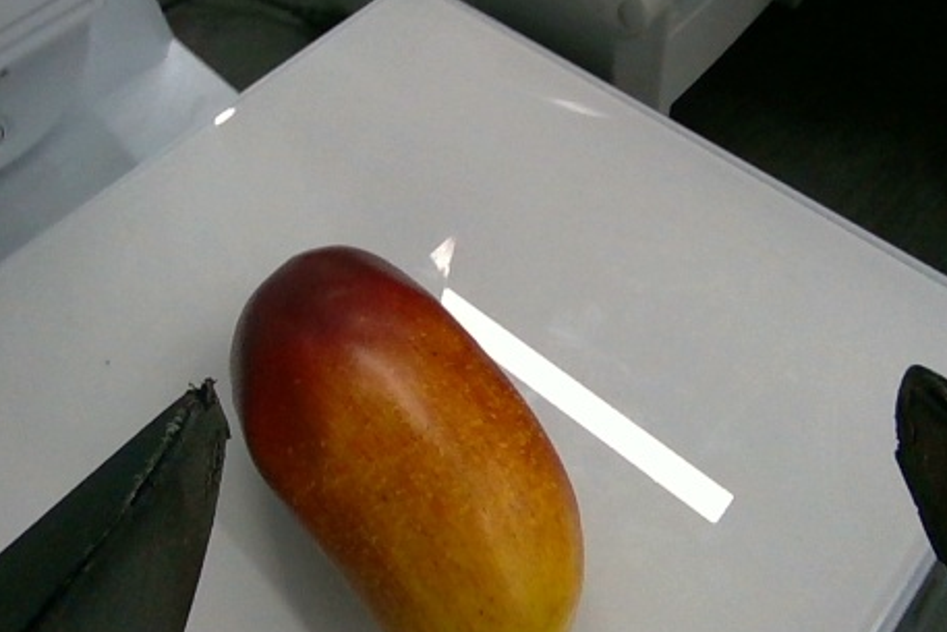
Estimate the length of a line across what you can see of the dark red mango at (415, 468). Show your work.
Actual size ≈ 5.5 cm
Opposite edges: (320, 542), (516, 392)
Size in pixels = √((516 − 320)² + (542 − 392)²) = 247 px
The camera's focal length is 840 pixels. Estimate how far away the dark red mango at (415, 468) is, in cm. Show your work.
Depth = focal length × actual size / size in pixels = 840 × 5.5 / 247 = 18.7 cm
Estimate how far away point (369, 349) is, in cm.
19.4
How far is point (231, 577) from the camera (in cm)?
21.7
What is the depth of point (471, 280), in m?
0.276
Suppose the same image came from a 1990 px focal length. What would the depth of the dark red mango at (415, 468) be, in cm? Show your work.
Depth = focal length × actual size / size in pixels = 1990 × 5.5 / 247 = 44.3 cm
